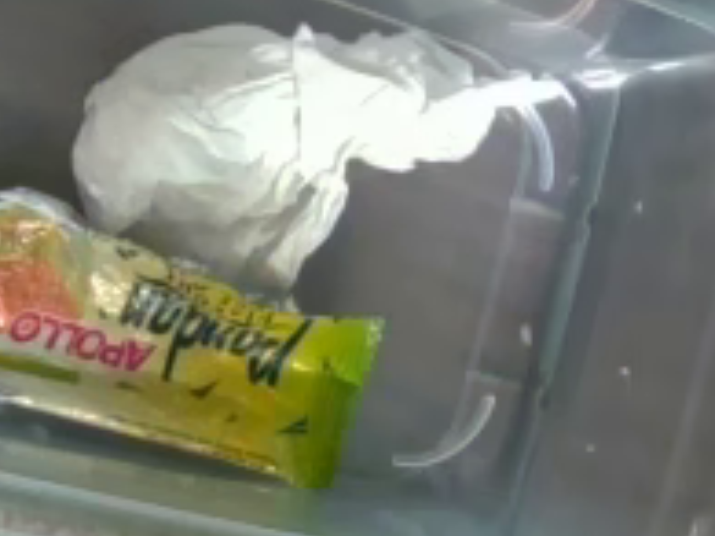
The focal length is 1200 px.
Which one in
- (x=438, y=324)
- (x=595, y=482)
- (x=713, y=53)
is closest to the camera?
(x=713, y=53)

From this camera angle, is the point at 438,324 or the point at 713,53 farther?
the point at 438,324

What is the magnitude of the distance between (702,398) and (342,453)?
0.092 metres

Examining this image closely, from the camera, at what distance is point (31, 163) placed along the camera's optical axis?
277mm

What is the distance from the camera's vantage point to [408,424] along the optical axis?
310 millimetres

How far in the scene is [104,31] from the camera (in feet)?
0.921

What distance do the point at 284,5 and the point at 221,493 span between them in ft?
0.391

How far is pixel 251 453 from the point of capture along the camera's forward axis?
277 millimetres

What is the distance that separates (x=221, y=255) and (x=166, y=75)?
0.042m

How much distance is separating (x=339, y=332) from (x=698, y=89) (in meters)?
0.096

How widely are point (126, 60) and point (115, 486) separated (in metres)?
0.101

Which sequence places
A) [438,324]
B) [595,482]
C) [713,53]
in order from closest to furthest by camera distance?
1. [713,53]
2. [595,482]
3. [438,324]

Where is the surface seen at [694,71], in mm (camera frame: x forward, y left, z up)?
(274, -74, 43)

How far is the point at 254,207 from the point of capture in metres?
0.266

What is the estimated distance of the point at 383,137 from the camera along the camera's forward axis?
0.272 metres

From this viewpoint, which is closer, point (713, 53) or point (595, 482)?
point (713, 53)

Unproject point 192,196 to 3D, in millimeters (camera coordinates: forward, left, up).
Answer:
(259, 37, 16)

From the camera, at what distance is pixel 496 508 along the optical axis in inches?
12.31

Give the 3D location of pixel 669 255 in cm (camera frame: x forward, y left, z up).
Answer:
(27.8, -6.9, 0.3)

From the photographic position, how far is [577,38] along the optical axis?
0.965ft

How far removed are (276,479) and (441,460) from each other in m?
0.049

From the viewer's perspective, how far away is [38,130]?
0.909 feet
